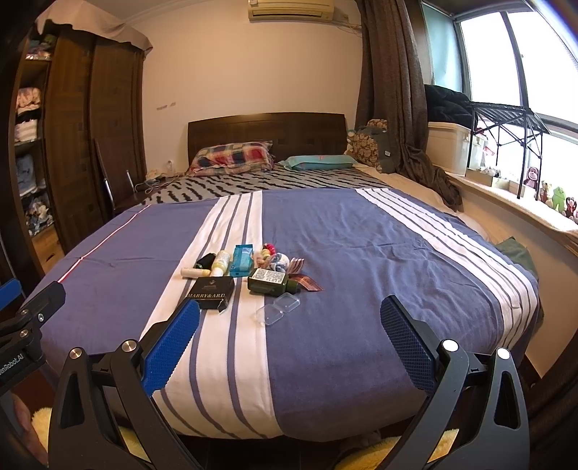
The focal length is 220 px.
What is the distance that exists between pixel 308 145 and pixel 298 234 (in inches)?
61.68

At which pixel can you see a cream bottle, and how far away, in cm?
(220, 263), 42.8 cm

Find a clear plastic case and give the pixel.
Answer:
[278,308]

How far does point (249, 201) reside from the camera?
0.889m

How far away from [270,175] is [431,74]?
5.221 feet

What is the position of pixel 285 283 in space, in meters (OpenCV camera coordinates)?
(-0.005, 0.075, 0.356)

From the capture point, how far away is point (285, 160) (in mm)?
1925

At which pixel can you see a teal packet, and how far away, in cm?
(241,260), 44.4 cm

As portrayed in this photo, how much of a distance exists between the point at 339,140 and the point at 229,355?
2.050m

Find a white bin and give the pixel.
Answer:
[453, 146]

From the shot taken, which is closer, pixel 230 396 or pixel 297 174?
pixel 230 396

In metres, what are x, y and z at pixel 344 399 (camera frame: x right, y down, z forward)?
(0.071, 0.205, 0.222)

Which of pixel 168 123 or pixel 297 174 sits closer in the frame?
pixel 297 174

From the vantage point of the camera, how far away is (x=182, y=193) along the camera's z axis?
115.3cm

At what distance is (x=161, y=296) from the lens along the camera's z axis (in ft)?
1.185

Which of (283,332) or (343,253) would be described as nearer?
(283,332)

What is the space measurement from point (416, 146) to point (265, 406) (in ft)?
5.346

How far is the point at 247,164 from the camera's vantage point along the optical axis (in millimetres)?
1582

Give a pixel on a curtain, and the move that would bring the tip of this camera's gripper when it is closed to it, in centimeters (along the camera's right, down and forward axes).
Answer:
(397, 109), offset (78.0, -95.4, 112.4)

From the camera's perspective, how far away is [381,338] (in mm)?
268

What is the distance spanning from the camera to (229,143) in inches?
67.45

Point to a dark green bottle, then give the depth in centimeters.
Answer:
(269, 280), 35.8 centimeters

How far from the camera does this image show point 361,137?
1.695 m
